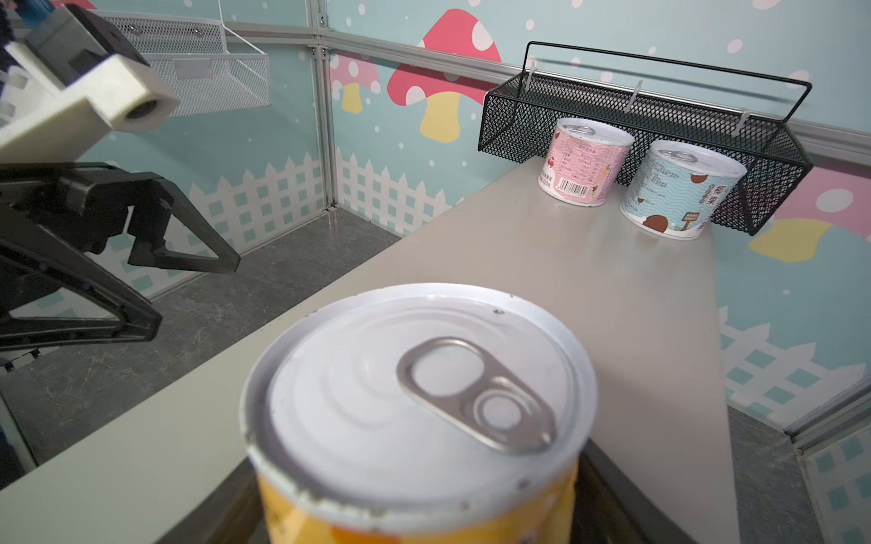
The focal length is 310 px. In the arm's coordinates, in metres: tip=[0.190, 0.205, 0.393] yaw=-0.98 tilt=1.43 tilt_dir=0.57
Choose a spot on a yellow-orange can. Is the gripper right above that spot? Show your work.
Yellow-orange can: pixel (422, 350)
Going straight down, the gripper lands at: (424, 434)
Gap right in the image ≈ -0.004 m
Gap up in the image ≈ 0.003 m
Image right, in the arm's axes = (cos(yaw), sin(yaw)) = (cos(-0.98), sin(-0.98)) = (0.557, -0.830)
Image up, in the arm's axes = (-sin(yaw), cos(yaw)) = (0.830, 0.557)
Move = gap right · image right + gap up · image up = -0.004 · (0.557, -0.830) + 0.003 · (0.830, 0.557) = (0.000, 0.005) m
Target = tip + move = (0.190, 0.205) + (0.000, 0.005) = (0.190, 0.210) m
Length of the move = √(0.000² + 0.005²) = 0.005 m
Lined up (within 0.02 m)? 0.005 < 0.02, so yes
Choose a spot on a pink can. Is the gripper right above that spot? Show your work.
Pink can: pixel (591, 146)
Going straight down, the gripper lands at: (424, 434)
Gap right in the image ≈ 0.154 m
Gap up in the image ≈ 0.241 m
Image right, in the arm's axes = (cos(yaw), sin(yaw)) = (cos(-0.98), sin(-0.98)) = (0.557, -0.830)
Image up, in the arm's axes = (-sin(yaw), cos(yaw)) = (0.830, 0.557)
Move = gap right · image right + gap up · image up = 0.154 · (0.557, -0.830) + 0.241 · (0.830, 0.557) = (0.286, 0.006) m
Target = tip + move = (0.190, 0.205) + (0.286, 0.006) = (0.476, 0.211) m
Length of the move = √(0.286² + 0.006²) = 0.286 m
Lined up (within 0.02 m)? 0.286 ≥ 0.02, so no
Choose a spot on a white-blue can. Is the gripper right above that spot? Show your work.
White-blue can: pixel (685, 178)
Going straight down, the gripper lands at: (424, 434)
Gap right in the image ≈ 0.223 m
Gap up in the image ≈ 0.200 m
Image right, in the arm's axes = (cos(yaw), sin(yaw)) = (cos(-0.98), sin(-0.98)) = (0.557, -0.830)
Image up, in the arm's axes = (-sin(yaw), cos(yaw)) = (0.830, 0.557)
Move = gap right · image right + gap up · image up = 0.223 · (0.557, -0.830) + 0.200 · (0.830, 0.557) = (0.290, -0.074) m
Target = tip + move = (0.190, 0.205) + (0.290, -0.074) = (0.480, 0.131) m
Length of the move = √(0.290² + (-0.074)²) = 0.299 m
Lined up (within 0.02 m)? 0.299 ≥ 0.02, so no
